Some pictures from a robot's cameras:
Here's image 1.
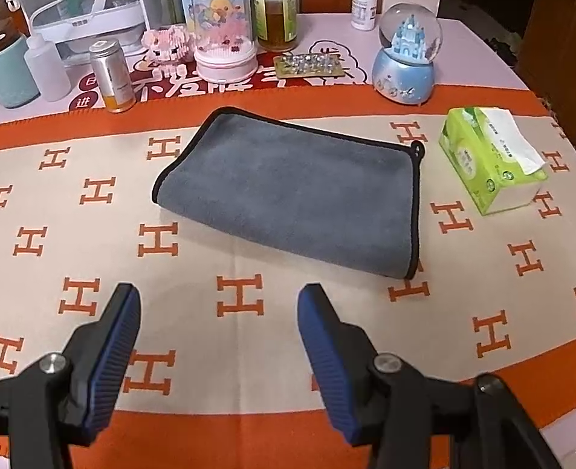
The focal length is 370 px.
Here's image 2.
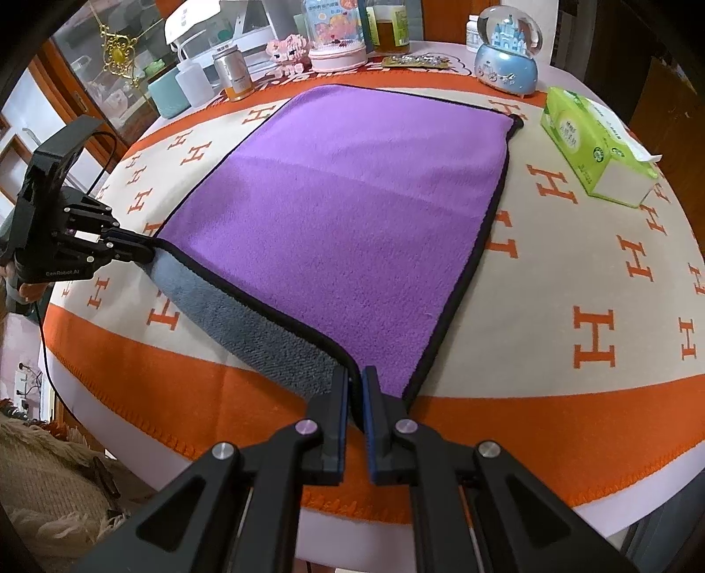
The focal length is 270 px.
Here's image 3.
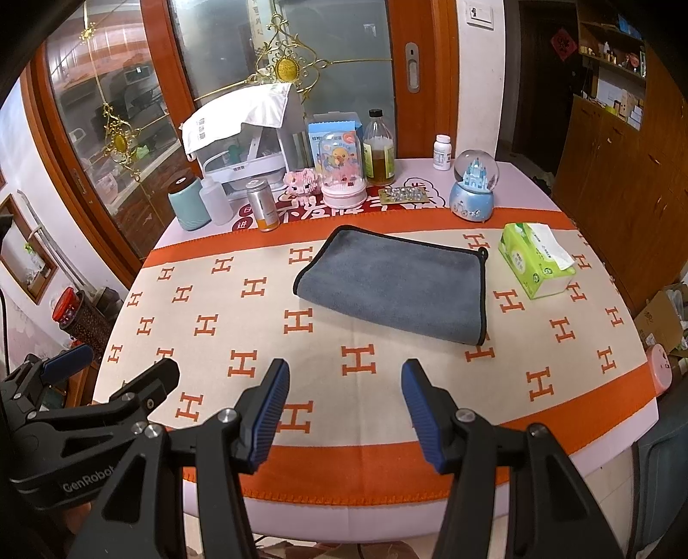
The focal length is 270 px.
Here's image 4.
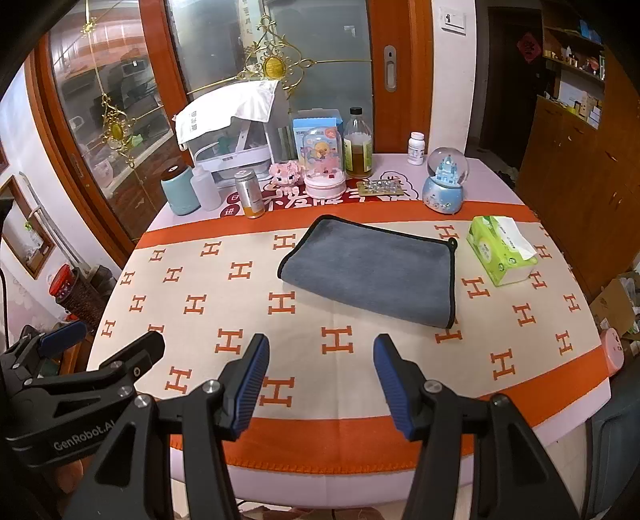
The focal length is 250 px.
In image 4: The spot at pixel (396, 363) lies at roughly 3.9 inches from the camera.
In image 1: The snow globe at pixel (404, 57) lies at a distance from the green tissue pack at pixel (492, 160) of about 8.1 inches.
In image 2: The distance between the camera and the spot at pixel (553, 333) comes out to 5.6 inches.
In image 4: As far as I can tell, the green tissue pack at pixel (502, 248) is 13.8 inches from the camera.
